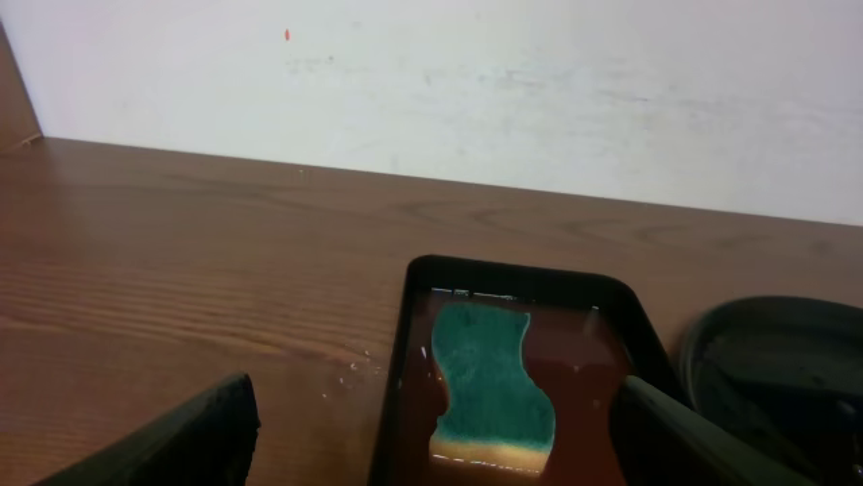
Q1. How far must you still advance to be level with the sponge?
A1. 10.7 centimeters.

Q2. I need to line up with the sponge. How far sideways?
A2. 3.5 centimeters right.

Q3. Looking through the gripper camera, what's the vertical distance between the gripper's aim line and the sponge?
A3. 13.1 centimeters down.

